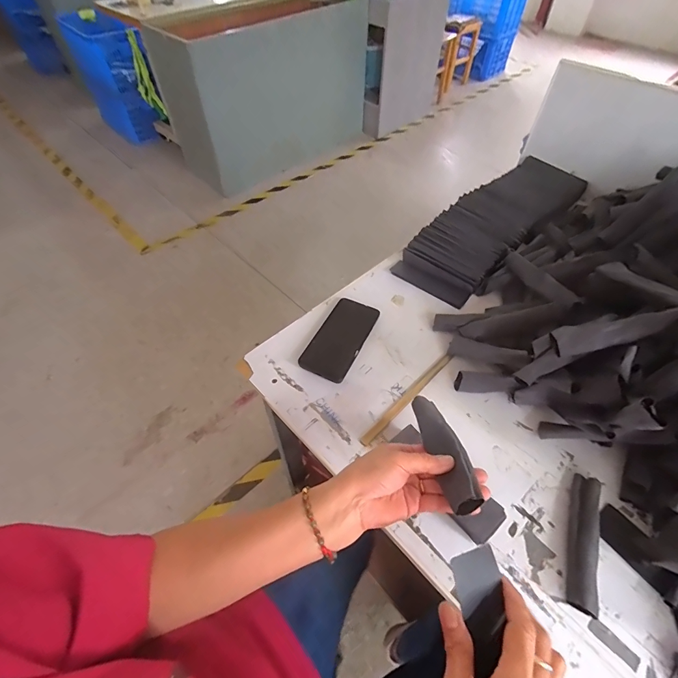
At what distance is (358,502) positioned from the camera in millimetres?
348

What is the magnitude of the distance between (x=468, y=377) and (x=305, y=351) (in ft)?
0.837

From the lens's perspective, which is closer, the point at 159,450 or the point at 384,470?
the point at 384,470

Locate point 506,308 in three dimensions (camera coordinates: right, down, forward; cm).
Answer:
(28.7, -5.3, 62.7)

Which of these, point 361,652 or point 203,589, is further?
point 361,652

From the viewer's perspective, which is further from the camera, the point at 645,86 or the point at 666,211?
the point at 645,86

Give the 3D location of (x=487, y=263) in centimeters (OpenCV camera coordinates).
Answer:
(27.5, -14.0, 67.6)

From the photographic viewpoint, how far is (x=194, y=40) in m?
1.968

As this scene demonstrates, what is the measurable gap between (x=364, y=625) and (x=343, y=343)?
34.00 inches

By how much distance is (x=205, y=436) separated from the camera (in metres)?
1.325

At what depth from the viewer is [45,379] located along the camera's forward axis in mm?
1652

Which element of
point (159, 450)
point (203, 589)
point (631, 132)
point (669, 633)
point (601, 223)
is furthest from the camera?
point (159, 450)

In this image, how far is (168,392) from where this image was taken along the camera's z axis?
1583mm

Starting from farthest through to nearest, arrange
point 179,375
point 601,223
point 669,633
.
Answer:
point 179,375 > point 601,223 > point 669,633

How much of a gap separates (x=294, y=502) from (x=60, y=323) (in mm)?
1816

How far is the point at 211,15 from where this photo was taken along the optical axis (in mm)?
1957

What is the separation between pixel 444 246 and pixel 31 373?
73.27 inches

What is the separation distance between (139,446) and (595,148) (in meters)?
1.635

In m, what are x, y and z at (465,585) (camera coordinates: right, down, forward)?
(0.106, 0.206, 0.305)

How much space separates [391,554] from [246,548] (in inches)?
30.54

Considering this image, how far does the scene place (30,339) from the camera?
63.93 inches

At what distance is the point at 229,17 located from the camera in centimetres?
202.2

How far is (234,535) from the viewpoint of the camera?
1.104 ft
